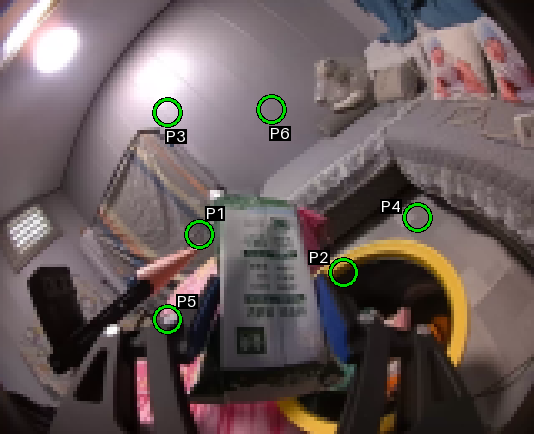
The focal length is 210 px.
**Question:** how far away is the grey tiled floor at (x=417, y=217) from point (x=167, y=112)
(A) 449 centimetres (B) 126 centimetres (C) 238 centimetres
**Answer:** C

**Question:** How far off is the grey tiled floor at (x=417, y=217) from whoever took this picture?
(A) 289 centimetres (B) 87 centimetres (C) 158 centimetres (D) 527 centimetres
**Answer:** B

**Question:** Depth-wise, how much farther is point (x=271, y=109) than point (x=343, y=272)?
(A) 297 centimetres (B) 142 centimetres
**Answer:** B

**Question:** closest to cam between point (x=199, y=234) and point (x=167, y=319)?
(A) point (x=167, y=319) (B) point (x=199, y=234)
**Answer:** A

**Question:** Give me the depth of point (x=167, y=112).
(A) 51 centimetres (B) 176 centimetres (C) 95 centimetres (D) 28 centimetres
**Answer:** B

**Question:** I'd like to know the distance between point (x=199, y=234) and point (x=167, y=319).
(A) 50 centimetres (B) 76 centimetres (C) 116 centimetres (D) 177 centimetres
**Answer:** D

